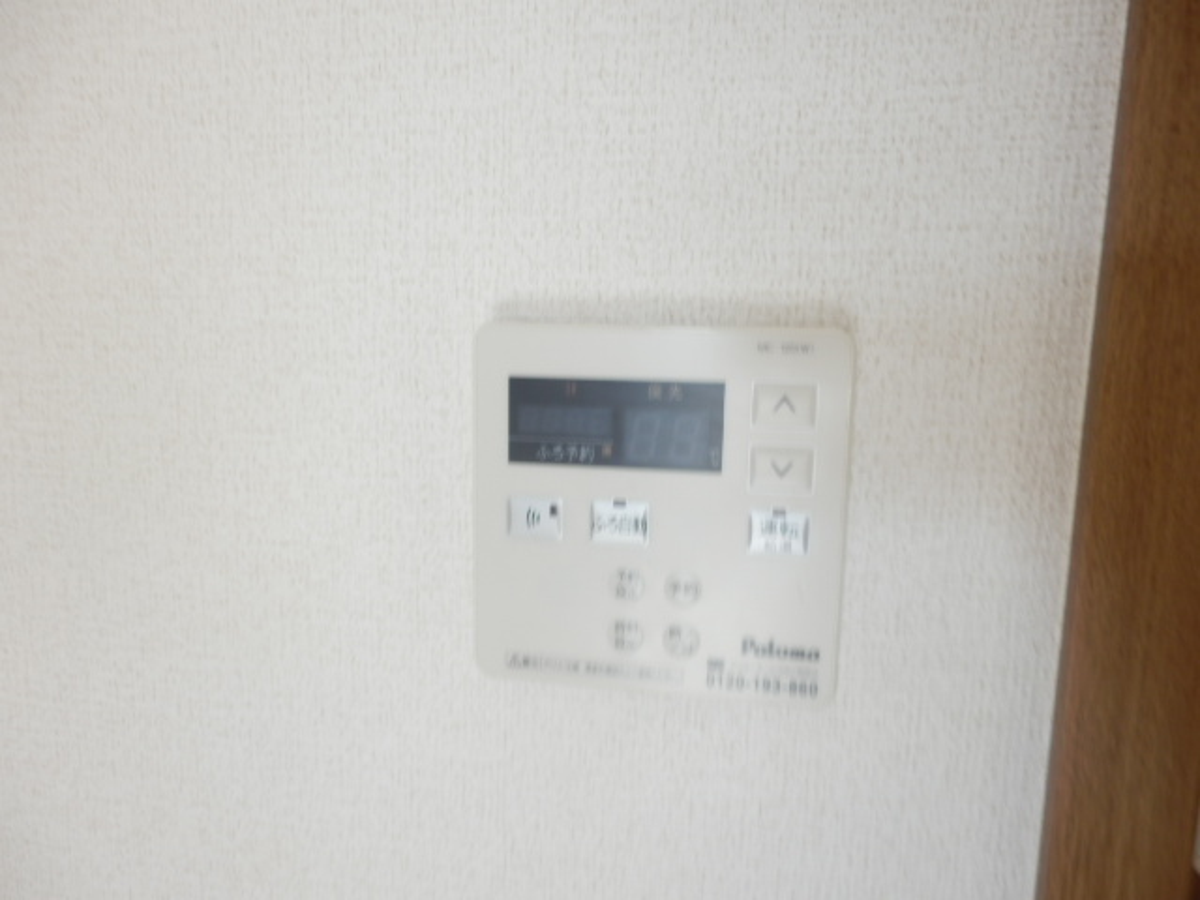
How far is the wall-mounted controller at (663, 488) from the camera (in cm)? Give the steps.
Endpoints: (474, 512), (847, 512)
Actual size ≈ 12.5 cm
Apparent size = 847 − 474 = 373 px
Focal length ≈ 830 px
Distance = focal length × actual size / apparent size = 830 × 12.5 / 373 = 27.8 cm
